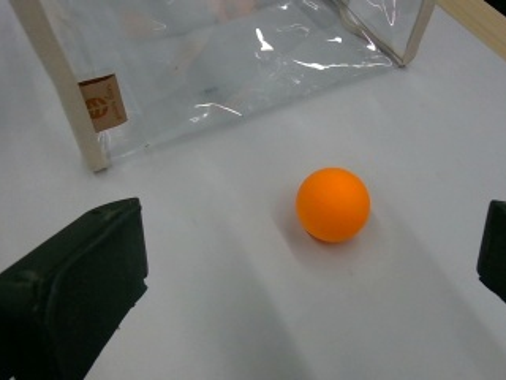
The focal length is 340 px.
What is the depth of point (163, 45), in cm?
26.5
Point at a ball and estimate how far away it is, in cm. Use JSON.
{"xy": [331, 205], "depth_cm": 17.0}
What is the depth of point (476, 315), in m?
0.18
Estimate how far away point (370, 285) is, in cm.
18.4
